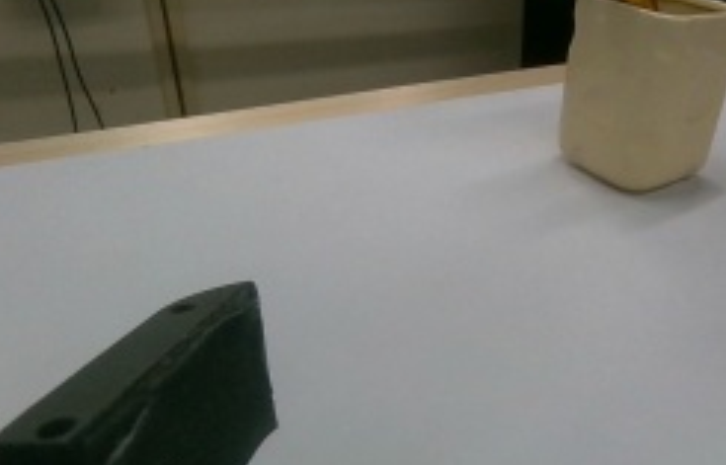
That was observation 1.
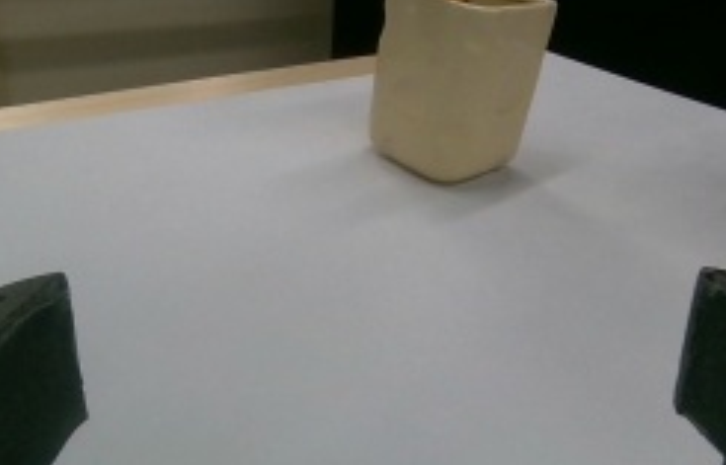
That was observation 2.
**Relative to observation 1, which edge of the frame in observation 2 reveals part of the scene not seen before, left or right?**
Right

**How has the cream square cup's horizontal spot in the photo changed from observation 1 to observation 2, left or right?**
Left

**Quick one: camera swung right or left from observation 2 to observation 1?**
Left

